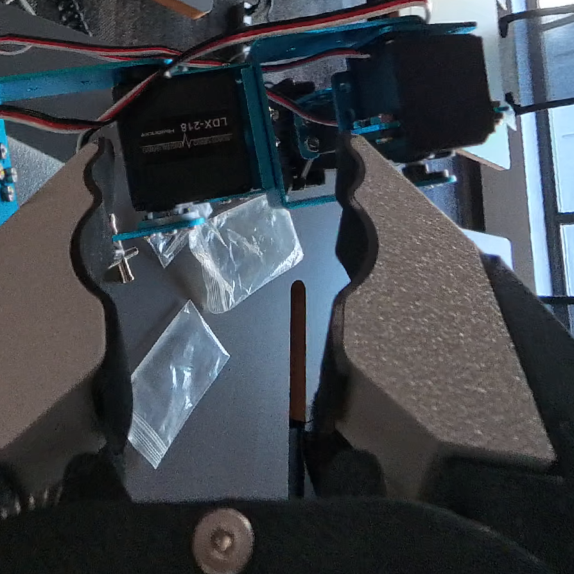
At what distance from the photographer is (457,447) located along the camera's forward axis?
70 millimetres

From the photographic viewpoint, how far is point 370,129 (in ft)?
0.557

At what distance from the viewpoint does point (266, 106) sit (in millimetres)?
158

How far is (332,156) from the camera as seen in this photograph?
255 millimetres

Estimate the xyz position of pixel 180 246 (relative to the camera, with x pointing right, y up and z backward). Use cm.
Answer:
(-7.8, 3.4, -36.6)

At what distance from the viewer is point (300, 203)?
172mm

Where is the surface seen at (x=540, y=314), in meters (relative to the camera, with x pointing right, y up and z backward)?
(0.038, -0.002, -0.087)

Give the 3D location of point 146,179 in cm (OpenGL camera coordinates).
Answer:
(-4.5, 3.6, -15.7)

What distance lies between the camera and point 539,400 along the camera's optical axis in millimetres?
76

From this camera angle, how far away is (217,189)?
161mm

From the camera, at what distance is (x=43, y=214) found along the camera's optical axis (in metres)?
0.097

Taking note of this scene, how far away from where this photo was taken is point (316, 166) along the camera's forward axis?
0.256m
